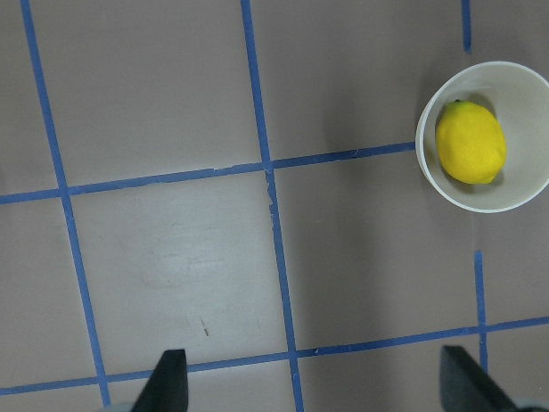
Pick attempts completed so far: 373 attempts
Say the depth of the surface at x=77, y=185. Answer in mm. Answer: Approximately 483 mm.
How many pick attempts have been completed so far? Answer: So far, 373 attempts have been completed.
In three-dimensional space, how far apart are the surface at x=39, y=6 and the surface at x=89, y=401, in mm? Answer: Approximately 472 mm.
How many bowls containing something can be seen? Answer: There is one bowl containing something.
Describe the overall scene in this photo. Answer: A grey surface is divided into a grid by blue lines. A white bowl holding a yellow, lemon-like item sits towards the upper right. Two dark gripper fingertips show at the bottom edge.
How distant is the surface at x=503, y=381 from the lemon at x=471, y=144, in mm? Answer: Approximately 323 mm.
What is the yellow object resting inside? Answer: The yellow object is inside a white bowl.
